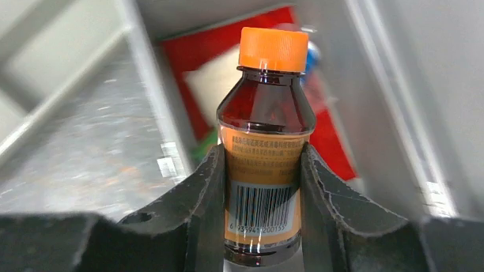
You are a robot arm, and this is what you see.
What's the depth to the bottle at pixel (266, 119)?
5 inches
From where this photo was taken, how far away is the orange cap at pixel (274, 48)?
5 inches
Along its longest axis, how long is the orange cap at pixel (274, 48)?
1 inch
